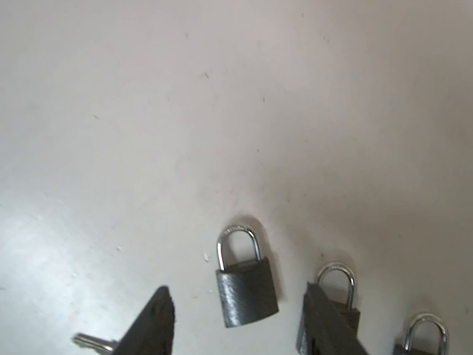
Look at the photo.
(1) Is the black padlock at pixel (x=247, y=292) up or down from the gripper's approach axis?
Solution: Down.
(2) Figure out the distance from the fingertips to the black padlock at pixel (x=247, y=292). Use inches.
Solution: 3.0 in.
